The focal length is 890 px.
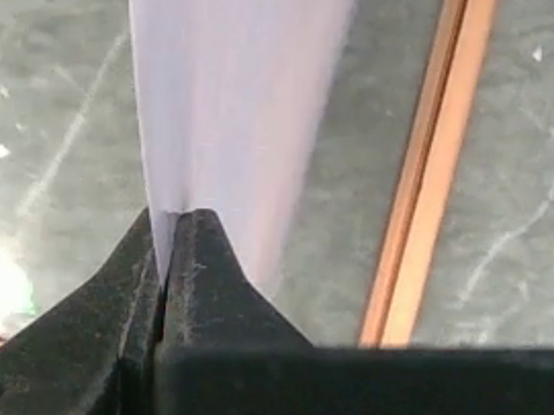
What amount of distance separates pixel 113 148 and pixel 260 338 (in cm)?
34.7

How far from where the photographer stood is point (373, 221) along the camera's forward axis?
45.4 cm

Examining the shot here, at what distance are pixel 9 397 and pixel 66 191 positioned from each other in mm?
366

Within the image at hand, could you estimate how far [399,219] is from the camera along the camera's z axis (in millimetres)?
453

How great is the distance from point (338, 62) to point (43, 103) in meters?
0.143

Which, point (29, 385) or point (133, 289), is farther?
point (133, 289)

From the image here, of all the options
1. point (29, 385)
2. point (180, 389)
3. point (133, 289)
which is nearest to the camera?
point (180, 389)

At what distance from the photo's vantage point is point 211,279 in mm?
107

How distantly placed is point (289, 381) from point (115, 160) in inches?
15.80

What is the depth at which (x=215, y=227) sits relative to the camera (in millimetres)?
129

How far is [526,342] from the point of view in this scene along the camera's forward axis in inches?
19.08

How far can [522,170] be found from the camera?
460 mm

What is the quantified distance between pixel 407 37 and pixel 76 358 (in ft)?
1.219

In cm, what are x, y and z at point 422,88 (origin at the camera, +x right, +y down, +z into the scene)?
(7.1, -5.9, 44.0)

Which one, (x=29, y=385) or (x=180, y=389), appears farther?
(x=29, y=385)

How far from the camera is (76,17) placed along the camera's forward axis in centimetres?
40.5

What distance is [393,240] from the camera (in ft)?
1.495

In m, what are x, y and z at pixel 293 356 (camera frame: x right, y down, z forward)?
(0.001, 0.006, 0.035)

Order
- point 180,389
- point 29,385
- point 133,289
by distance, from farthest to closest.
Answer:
point 133,289 → point 29,385 → point 180,389

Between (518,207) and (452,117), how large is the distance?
0.064m

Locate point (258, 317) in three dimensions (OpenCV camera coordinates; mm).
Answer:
(-2, 11, 96)

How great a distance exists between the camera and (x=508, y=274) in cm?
47.4
